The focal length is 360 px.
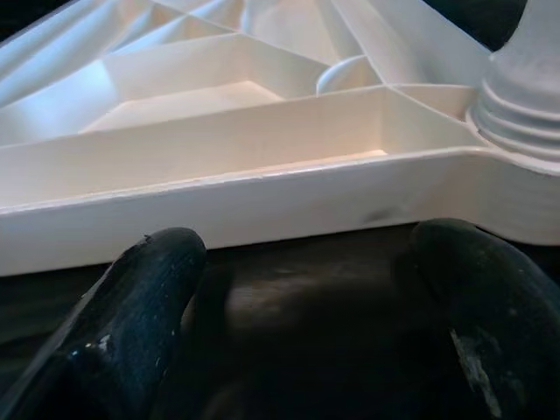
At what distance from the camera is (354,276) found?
0.112 m

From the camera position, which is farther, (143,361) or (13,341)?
(13,341)

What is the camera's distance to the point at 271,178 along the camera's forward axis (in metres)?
0.099

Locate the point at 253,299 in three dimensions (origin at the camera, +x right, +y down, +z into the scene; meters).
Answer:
(-0.008, 0.030, 0.112)

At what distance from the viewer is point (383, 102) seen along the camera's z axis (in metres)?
0.129

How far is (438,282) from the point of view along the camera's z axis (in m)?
0.085

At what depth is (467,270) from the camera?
0.076m

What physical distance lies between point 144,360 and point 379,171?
0.078 m

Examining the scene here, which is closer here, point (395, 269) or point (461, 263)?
point (461, 263)

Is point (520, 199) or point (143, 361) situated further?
point (520, 199)

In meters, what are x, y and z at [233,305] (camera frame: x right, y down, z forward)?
(-0.015, 0.031, 0.111)

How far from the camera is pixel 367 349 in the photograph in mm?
94

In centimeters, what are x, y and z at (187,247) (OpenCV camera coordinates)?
(-2.2, 1.0, 8.5)

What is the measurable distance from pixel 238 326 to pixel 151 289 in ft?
0.143

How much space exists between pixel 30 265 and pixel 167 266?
77 millimetres

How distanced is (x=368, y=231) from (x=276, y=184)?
4.1 cm

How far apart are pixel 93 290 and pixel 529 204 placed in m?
0.109

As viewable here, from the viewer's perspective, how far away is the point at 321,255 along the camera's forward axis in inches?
4.71

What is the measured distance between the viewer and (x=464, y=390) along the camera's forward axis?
0.263ft

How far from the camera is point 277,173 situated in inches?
3.89
